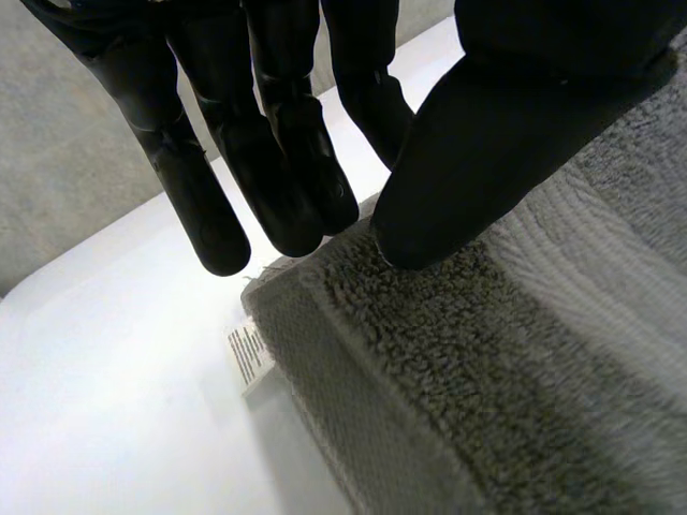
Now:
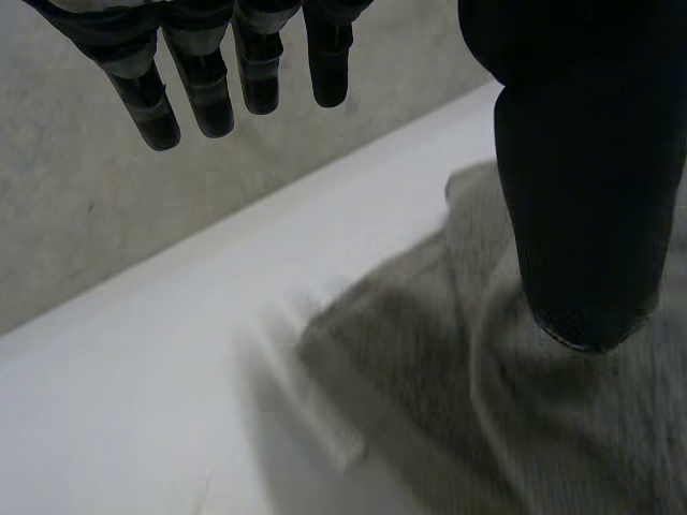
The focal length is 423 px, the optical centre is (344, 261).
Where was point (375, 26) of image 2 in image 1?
out of view
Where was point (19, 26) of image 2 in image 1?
out of view
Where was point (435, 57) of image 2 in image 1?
out of view
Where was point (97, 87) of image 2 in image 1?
out of view
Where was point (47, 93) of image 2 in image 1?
out of view
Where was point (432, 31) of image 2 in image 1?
out of view
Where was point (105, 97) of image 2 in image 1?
out of view
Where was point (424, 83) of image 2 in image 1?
out of view
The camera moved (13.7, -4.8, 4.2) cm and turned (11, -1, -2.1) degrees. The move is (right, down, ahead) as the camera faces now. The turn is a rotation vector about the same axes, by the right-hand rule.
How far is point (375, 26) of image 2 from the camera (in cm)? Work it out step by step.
In image 1: out of view, so can't triangulate
Depth ≈ 67.7 cm
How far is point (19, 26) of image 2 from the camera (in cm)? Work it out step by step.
In image 1: out of view, so can't triangulate
Depth ≈ 50.3 cm
